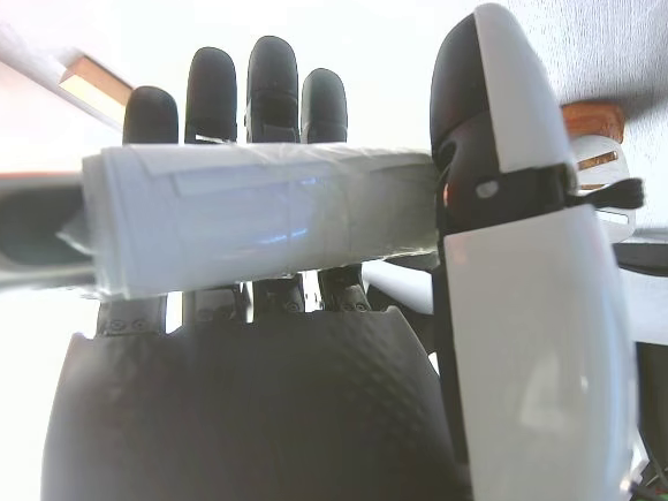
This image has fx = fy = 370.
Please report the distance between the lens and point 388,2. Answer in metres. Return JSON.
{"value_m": 0.152}
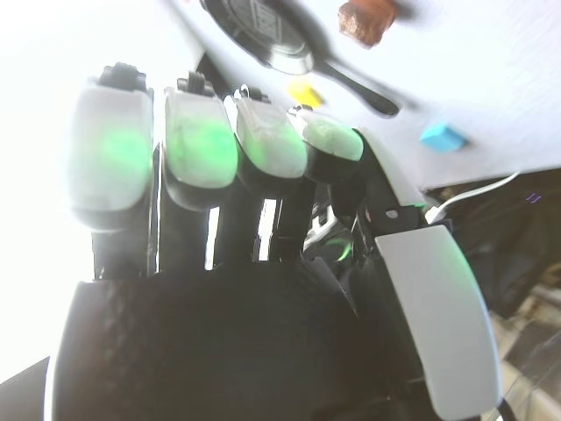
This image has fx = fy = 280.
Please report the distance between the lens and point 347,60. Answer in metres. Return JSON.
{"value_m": 0.348}
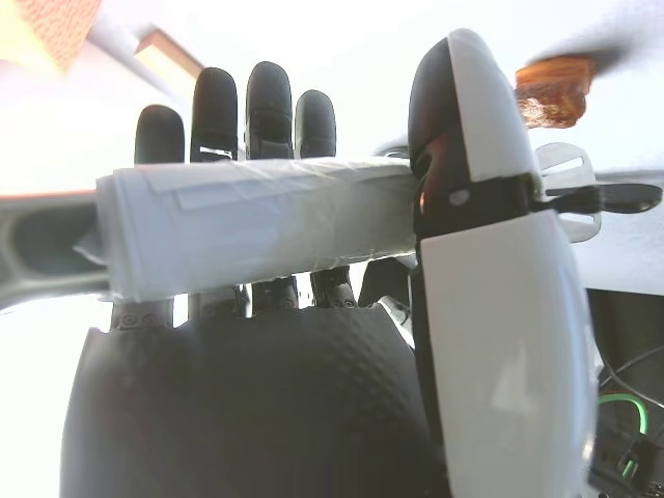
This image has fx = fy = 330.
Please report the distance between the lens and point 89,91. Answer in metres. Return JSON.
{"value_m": 0.307}
